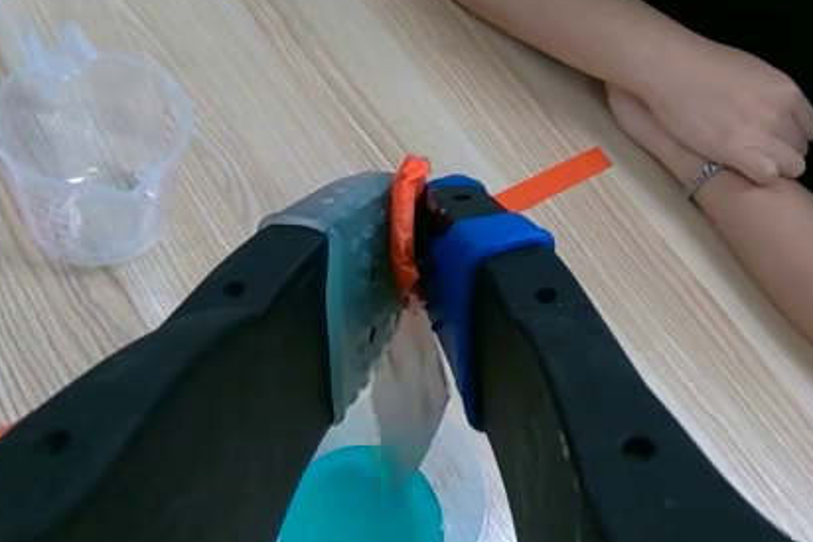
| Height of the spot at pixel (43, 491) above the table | 34.9 centimetres |
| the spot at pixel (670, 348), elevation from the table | 0.0 centimetres |
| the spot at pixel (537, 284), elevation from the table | 33.9 centimetres |
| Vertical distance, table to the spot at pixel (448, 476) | 4.9 centimetres |
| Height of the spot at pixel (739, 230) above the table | 2.6 centimetres |
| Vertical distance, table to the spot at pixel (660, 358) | 0.0 centimetres |
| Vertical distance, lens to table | 41.7 centimetres |
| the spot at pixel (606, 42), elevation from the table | 6.4 centimetres |
